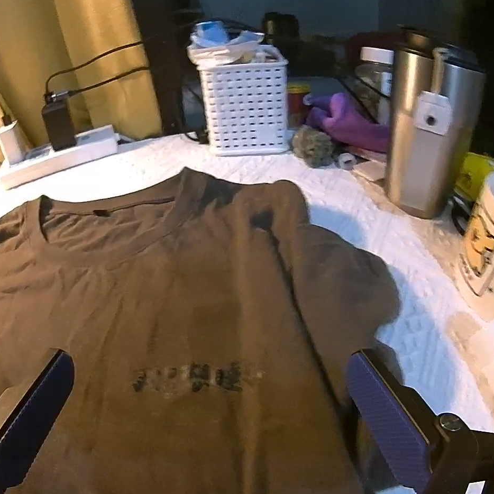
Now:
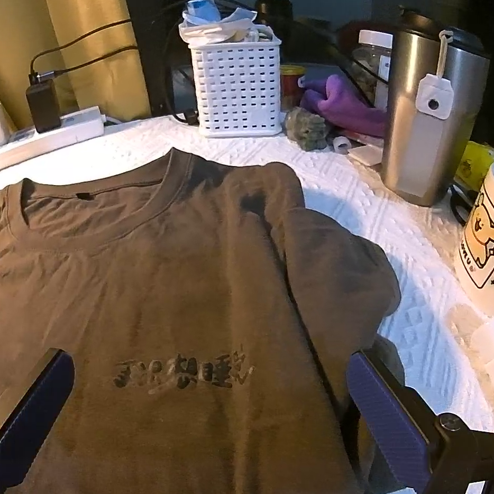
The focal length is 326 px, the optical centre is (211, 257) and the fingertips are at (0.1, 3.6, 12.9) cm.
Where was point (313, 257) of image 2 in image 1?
[319, 270]
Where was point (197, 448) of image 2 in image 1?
[210, 448]
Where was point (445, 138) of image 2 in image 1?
[443, 152]
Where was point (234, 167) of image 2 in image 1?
[243, 185]
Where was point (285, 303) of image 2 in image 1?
[292, 313]
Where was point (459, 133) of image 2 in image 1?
[457, 147]
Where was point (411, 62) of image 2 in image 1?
[409, 80]
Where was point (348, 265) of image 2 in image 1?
[352, 277]
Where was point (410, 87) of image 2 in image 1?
[408, 104]
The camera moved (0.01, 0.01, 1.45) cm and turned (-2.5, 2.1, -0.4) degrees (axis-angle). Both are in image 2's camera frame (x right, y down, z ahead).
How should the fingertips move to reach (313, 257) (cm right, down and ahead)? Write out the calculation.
Match in image 1: (319, 270)
Lens distortion: small
With the camera's turn undone = (319, 270) rotated by (2.5, -2.1, 0.4) degrees = (306, 256)
Shift in x = 306 − 313 = -7 px, too small to triangulate
Estimated depth ≈ 17.8 cm
Right of the camera ≈ 5.8 cm
Down from the camera ≈ 0.0 cm
Offset = (right, down, depth) − fingertips = (5.8, 0.0, 17.8) − (0.1, 3.6, 12.9) = (5.7, -3.6, 4.9) cm
Between the fingers? no
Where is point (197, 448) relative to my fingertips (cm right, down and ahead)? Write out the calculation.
Match in image 1: (210, 448)
Lens distortion: noticeable, but triangulation still works here
With the camera's turn undone = (210, 448) rotated by (2.5, -2.1, 0.4) degrees = (197, 429)
Shift in y = 429 − 448 = -19 px
Pixels from centre = 429 − 257 = 172 px
Depth = (focal length × move down − pixels from centre × move ahead) ÷ shift = (326 × 0.01 − 172 × 1.45) ÷ (-19) = (3.26 − 249.4) ÷ (-19) = -246.14 ÷ (-19) = 13.0 cm
Right of the camera ≈ -0.6 cm
Down from the camera ≈ 8.7 cm
Offset = (right, down, depth) − fingertips = (-0.6, 8.7, 13.0) − (0.1, 3.6, 12.9) = (-0.7, 5.1, 0.1) cm
Between the fingers? no
